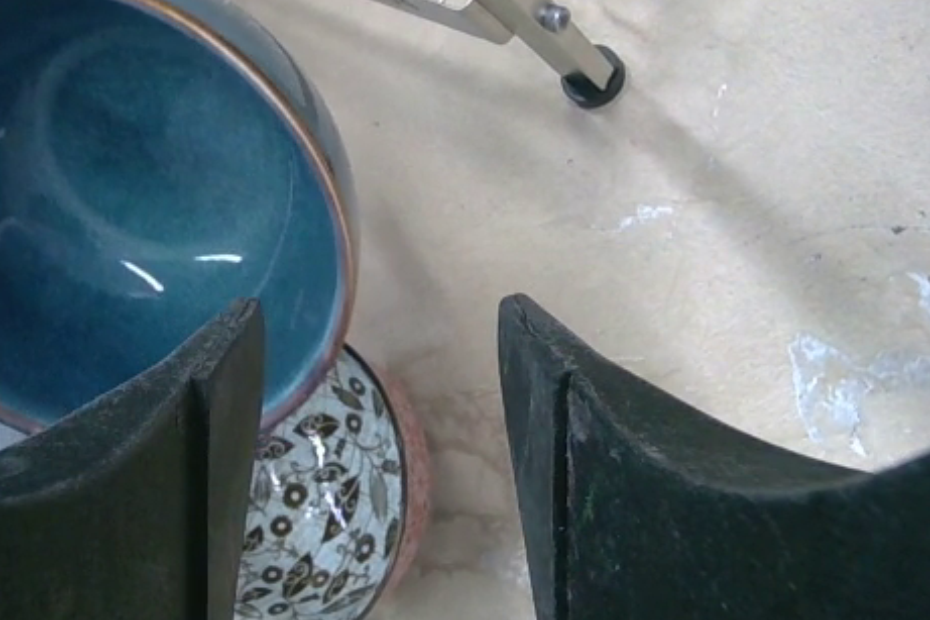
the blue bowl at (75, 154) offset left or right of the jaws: Left 9 cm.
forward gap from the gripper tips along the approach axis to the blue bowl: 8 cm.
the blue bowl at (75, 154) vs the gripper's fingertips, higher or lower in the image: Higher.
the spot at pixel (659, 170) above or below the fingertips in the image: Above.
